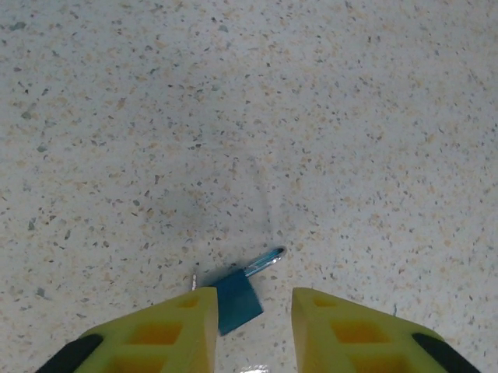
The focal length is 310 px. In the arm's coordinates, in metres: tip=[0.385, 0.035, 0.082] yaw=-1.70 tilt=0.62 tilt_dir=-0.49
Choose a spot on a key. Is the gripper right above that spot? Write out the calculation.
Key: at (238, 299)
Spot straight below the gripper: (221, 270)
Offset right in the picture ≈ 0.008 m
Offset up in the picture ≈ -0.013 m
Picture right, in the arm's axes = (cos(yaw), sin(yaw)) = (cos(-1.70), sin(-1.70)) = (-0.129, -0.992)
Picture up, in the arm's axes = (-sin(yaw), cos(yaw)) = (0.992, -0.129)
Move = offset right · picture right + offset up · picture up = 0.008 · (-0.129, -0.992) + (-0.013) · (0.992, -0.129) = (-0.014, -0.006) m
Target = tip + move = (0.385, 0.035) + (-0.014, -0.006) = (0.371, 0.029) m
Length of the move = √((-0.014)² + (-0.006)²) = 0.015 m
Lined up (within 0.02 m)? 0.015 < 0.02, so yes
